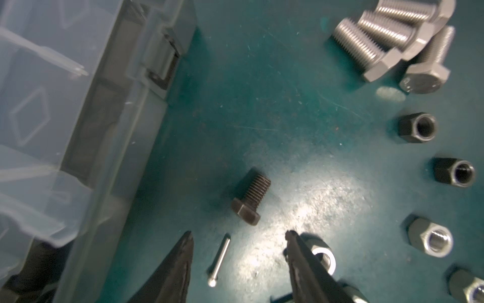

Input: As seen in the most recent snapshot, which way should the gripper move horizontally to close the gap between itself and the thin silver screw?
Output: Right.
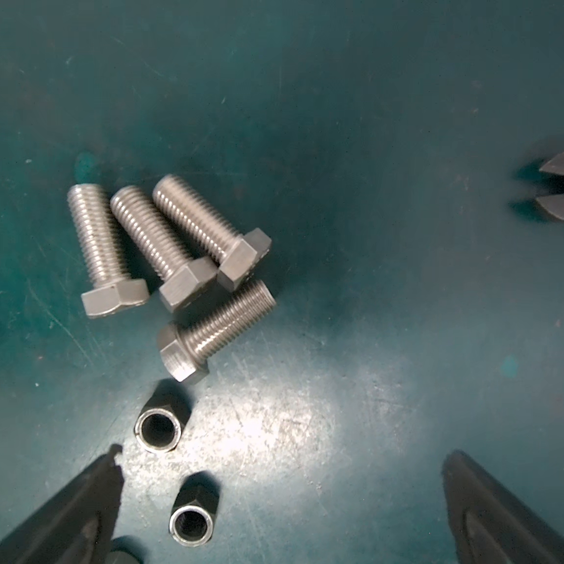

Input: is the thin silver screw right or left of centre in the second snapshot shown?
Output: Left.
